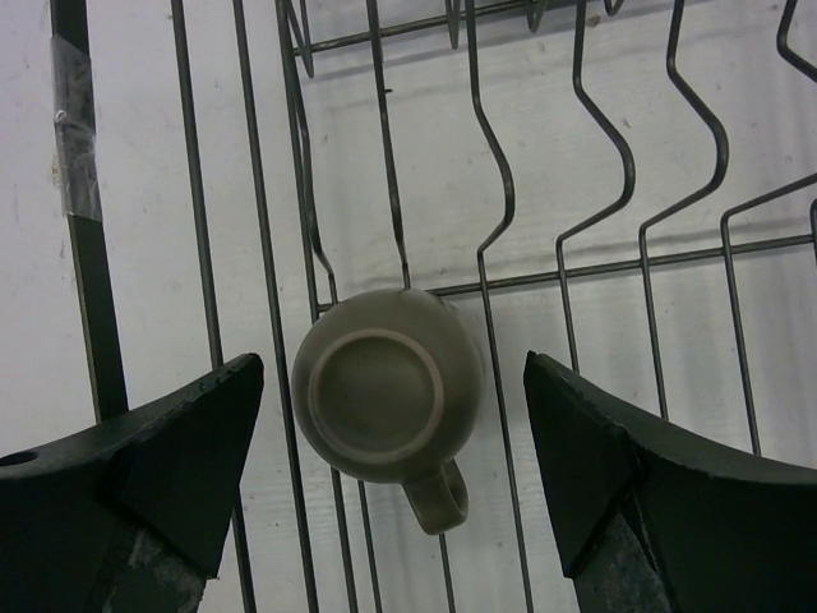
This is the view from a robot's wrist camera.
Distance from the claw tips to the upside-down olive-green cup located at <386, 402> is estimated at 0.004 m.
